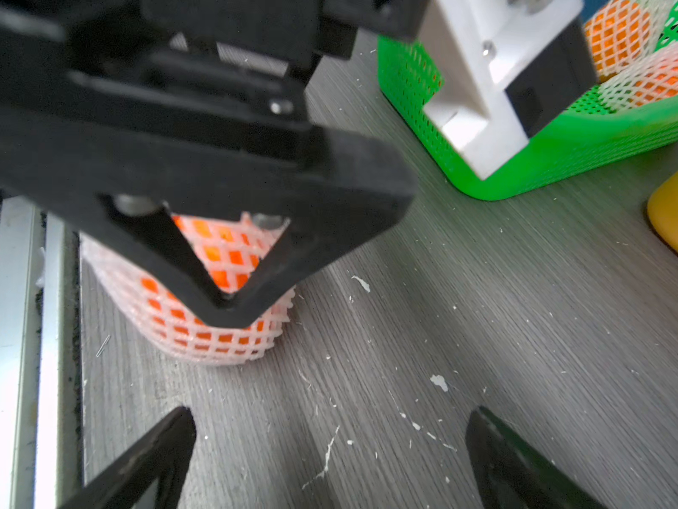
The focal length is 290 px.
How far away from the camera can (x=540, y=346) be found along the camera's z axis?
0.187 meters

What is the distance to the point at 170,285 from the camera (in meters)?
0.077

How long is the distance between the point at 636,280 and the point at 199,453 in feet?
1.036

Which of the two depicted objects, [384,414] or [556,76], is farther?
[384,414]

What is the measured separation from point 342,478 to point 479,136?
15.9 cm

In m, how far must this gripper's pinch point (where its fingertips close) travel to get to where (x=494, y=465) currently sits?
0.048

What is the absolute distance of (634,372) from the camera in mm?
183

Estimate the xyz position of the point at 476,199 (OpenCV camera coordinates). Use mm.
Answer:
(118, -44, 248)

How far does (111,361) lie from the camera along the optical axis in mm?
167

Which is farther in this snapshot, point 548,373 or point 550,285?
point 550,285

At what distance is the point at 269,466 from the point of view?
14.6cm

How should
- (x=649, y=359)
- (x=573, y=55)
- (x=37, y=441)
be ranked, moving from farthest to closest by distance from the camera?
(x=649, y=359)
(x=37, y=441)
(x=573, y=55)

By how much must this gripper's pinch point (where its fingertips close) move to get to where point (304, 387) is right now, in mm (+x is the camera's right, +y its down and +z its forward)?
(-20, 21, 71)

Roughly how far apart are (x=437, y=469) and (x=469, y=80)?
0.551ft

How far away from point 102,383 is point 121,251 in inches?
5.80

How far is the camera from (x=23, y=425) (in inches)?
5.82

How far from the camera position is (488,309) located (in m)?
0.198

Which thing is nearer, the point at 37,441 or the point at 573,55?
the point at 573,55

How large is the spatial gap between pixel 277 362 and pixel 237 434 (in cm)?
3.9

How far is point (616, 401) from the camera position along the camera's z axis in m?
0.174

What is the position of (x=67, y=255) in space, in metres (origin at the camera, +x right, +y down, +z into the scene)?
(-0.196, 0.001, 0.202)

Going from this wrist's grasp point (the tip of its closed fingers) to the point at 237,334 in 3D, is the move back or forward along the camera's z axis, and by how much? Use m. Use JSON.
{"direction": "forward", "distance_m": 0.037}

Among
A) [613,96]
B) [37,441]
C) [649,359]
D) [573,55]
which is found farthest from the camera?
[613,96]

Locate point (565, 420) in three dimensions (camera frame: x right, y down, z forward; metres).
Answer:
(0.131, 0.090, 0.166)

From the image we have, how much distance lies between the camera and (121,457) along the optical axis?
67 millimetres

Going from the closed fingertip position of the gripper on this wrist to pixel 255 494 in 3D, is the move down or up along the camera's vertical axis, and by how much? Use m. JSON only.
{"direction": "down", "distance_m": 0.060}

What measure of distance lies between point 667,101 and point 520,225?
0.330ft
